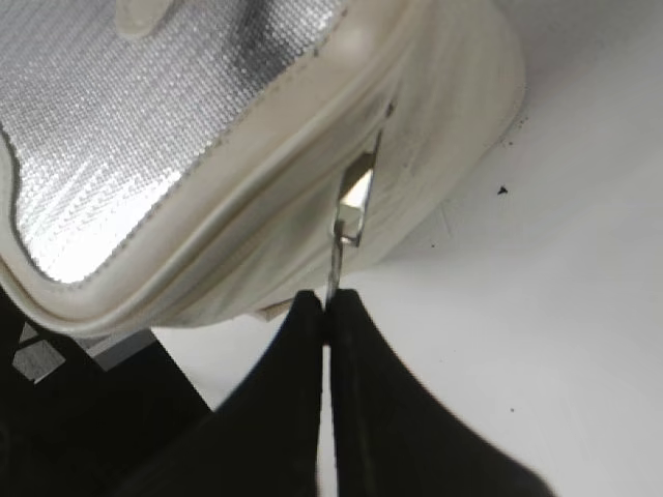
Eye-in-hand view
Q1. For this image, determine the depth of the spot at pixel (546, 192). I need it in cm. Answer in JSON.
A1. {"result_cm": 19.1}

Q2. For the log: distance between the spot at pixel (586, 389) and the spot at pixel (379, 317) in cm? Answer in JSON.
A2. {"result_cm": 8.4}

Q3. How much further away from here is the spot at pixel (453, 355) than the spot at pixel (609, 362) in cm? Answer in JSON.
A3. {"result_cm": 2.8}

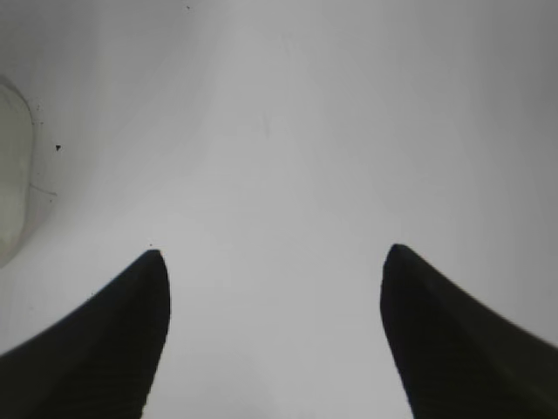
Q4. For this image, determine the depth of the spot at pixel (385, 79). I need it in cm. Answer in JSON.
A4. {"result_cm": 27.8}

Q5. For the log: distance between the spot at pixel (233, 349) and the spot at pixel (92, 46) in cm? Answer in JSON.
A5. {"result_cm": 22.2}

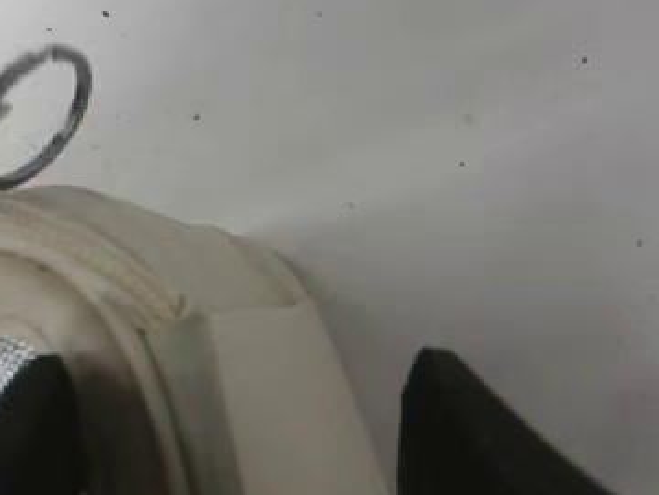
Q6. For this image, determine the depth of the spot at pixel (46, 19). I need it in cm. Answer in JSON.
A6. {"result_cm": 25.4}

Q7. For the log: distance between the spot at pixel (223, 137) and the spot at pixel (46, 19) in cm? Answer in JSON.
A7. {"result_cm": 6.4}

